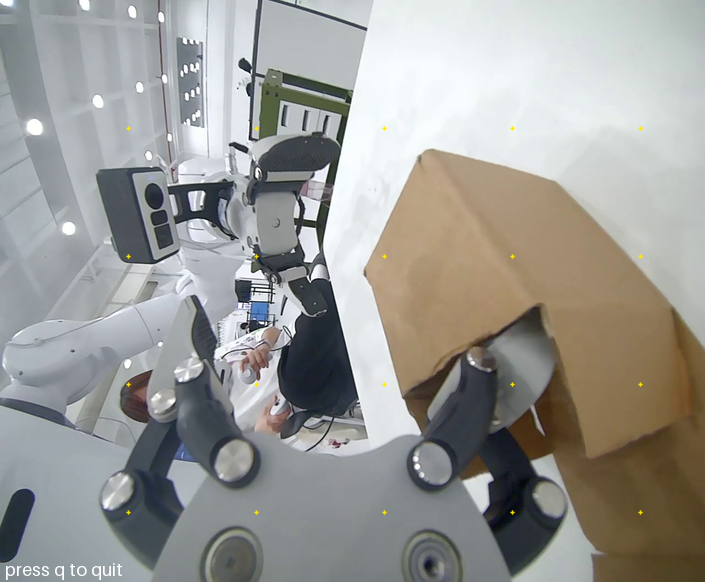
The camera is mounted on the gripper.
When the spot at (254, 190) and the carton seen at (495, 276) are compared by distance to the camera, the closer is the carton seen at (495, 276).
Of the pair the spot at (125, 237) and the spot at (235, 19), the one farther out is the spot at (235, 19).
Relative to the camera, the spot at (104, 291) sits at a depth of 477 cm.
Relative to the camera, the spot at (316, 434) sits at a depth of 92 cm.
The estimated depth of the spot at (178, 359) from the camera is 9 cm.
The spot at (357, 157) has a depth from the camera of 43 cm.
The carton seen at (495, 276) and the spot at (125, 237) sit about 22 cm from each other.
